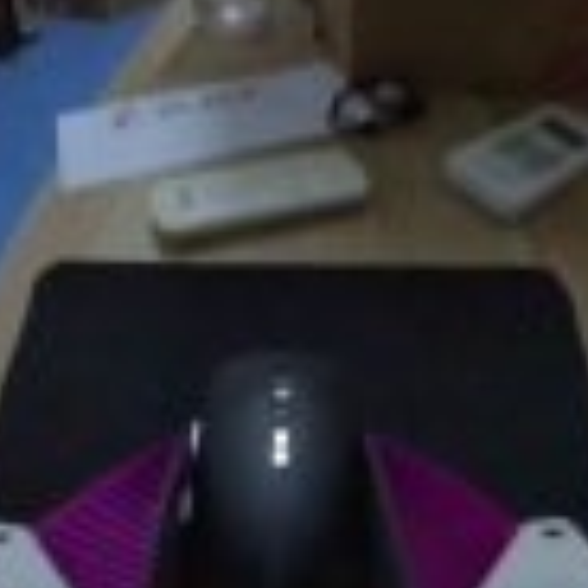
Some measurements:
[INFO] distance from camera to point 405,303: 25cm
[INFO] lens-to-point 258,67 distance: 42cm
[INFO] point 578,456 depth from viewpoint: 20cm
